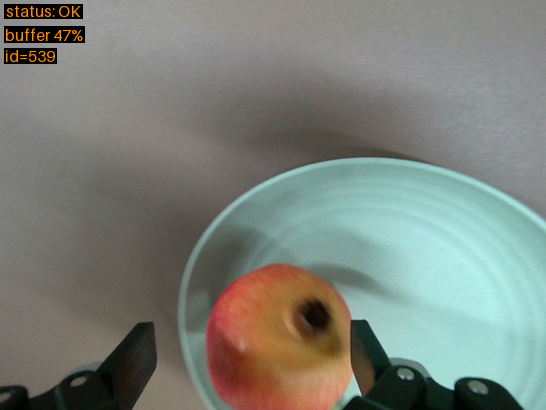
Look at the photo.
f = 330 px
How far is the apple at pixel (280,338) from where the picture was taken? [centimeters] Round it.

15

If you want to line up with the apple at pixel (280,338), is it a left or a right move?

right

